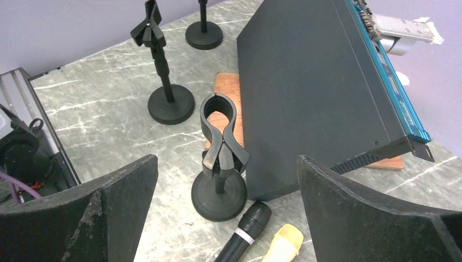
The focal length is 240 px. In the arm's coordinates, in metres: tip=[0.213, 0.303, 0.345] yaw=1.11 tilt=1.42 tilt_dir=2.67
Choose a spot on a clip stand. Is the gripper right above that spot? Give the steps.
Clip stand: pixel (218, 192)
Where the gripper would land: (221, 234)
Offset right in the picture ≈ -0.008 m
Offset up in the picture ≈ 0.071 m
Picture right, in the arm's axes = (cos(yaw), sin(yaw)) = (cos(1.11), sin(1.11)) = (0.445, 0.896)
Picture up, in the arm's axes = (-sin(yaw), cos(yaw)) = (-0.896, 0.445)
Move = offset right · picture right + offset up · picture up = -0.008 · (0.445, 0.896) + 0.071 · (-0.896, 0.445) = (-0.067, 0.024) m
New position = tip + move = (0.213, 0.303) + (-0.067, 0.024) = (0.146, 0.327) m
Length of the move = √((-0.067)² + 0.024²) = 0.071 m
Lined up (within 0.02 m)? 0.071 ≥ 0.02, so no
